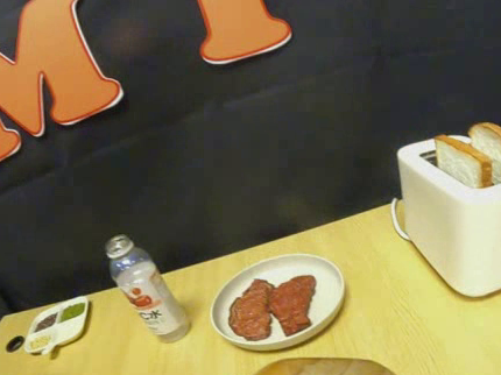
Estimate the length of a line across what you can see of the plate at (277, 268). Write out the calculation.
Physical size ≈ 19.4 cm
Opposite edges: (214, 327), (343, 278)
Apparent size = √((343 − 214)² + (327 − 278)²) = 138 px
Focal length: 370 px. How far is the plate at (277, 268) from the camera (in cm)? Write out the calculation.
Distance = focal length × physical size ÷ apparent size = 370 × 19.4 ÷ 138 = 52.0 cm
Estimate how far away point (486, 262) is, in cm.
35.2
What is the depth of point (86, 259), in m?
0.724
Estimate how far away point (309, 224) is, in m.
0.716
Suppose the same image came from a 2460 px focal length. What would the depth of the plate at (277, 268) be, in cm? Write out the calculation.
Distance = focal length × physical size ÷ apparent size = 2460 × 19.4 ÷ 138 = 345.8 cm
